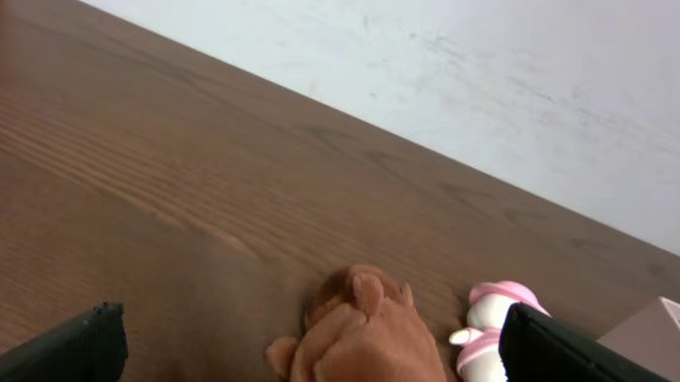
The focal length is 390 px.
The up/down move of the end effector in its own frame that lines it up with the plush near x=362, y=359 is 7.9 cm down.
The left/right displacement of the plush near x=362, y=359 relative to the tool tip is 2.6 cm to the right.
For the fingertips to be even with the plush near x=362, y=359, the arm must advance 5.6 cm.
